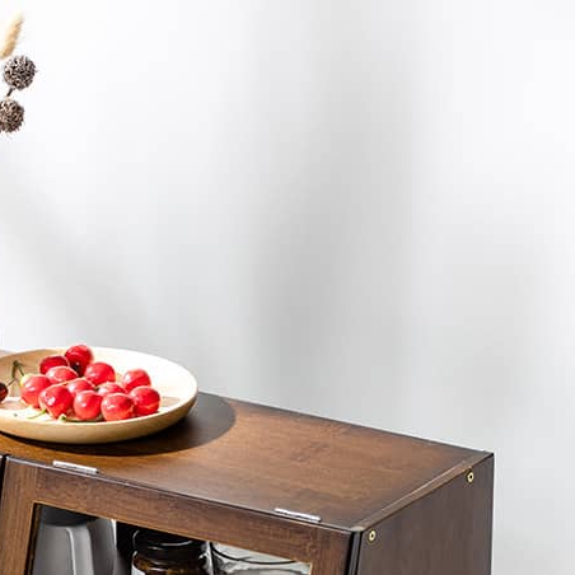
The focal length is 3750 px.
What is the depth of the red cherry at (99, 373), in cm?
281.0
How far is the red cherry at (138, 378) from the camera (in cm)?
279.6
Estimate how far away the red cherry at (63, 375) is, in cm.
280.1
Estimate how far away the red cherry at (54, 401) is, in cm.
274.6
